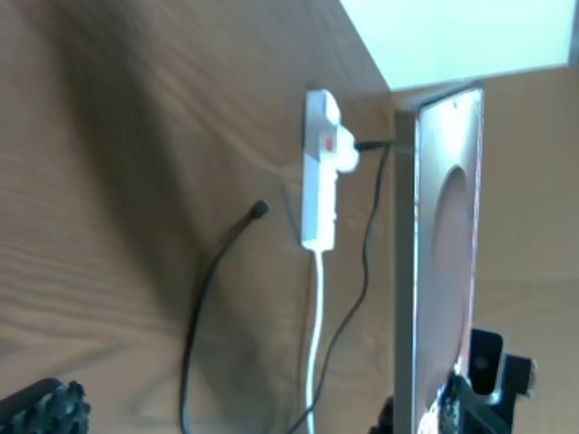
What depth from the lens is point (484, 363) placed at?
1.011 ft

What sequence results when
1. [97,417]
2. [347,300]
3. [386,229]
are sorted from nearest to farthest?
[97,417]
[347,300]
[386,229]

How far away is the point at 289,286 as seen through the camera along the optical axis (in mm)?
615

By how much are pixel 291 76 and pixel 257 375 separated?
0.35 m

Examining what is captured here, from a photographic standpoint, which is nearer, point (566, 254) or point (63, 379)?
point (63, 379)

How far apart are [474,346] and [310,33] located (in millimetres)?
522

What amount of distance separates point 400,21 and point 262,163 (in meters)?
0.48

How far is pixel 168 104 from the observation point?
42.6 centimetres

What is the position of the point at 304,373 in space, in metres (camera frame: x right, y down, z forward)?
(0.019, 0.191, 0.636)

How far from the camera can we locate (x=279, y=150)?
604 millimetres

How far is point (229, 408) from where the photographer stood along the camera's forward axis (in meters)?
0.48

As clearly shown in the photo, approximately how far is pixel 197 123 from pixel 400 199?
12.64 inches

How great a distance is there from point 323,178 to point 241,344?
0.803 ft

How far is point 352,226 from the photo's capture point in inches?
32.73

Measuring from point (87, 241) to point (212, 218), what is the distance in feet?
0.47

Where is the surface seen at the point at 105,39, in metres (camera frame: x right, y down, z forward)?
(-0.123, -0.120, 0.366)

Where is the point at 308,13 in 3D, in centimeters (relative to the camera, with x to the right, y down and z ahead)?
(2.7, -27.3, 70.8)

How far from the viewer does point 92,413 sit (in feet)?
1.11

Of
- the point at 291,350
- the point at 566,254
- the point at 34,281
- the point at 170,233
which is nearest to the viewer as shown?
the point at 34,281

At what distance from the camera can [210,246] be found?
468 mm

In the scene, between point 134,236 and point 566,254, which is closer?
point 134,236

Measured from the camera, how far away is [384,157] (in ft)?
3.39

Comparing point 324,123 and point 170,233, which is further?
point 324,123
